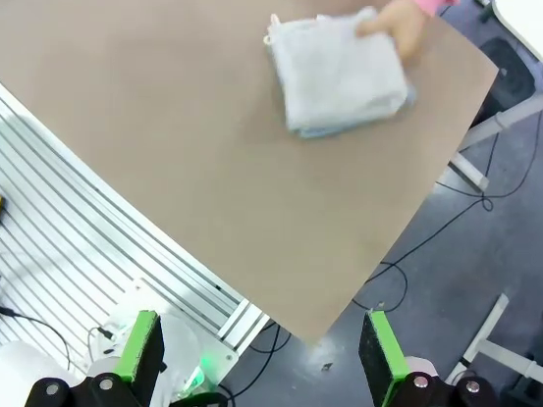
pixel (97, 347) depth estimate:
0.559 meters
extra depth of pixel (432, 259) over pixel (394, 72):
0.910 meters
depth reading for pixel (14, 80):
0.520 meters
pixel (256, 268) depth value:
0.496 meters
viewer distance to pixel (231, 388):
1.327 meters
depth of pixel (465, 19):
1.511 meters
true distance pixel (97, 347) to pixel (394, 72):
0.676 meters
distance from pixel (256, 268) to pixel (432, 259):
1.133 meters
